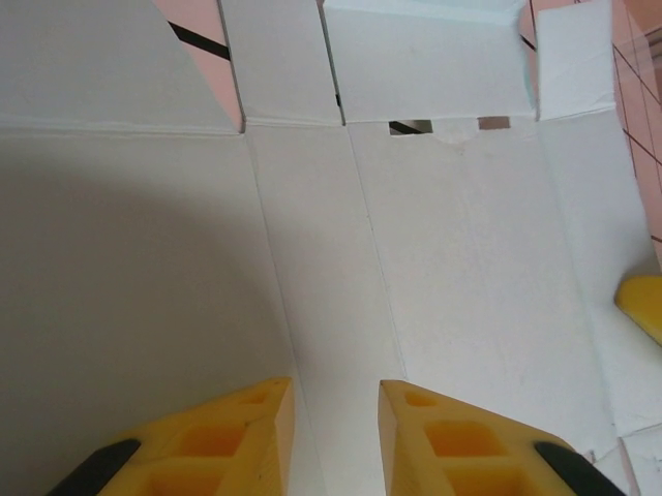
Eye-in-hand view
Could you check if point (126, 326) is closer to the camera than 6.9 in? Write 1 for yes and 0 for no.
1

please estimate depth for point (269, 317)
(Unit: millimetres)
104 mm

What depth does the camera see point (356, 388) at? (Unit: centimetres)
11.7 cm

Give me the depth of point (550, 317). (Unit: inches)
7.2 in

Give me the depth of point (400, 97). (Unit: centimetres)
14.9 cm

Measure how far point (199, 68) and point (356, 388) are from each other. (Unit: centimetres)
9.6 cm

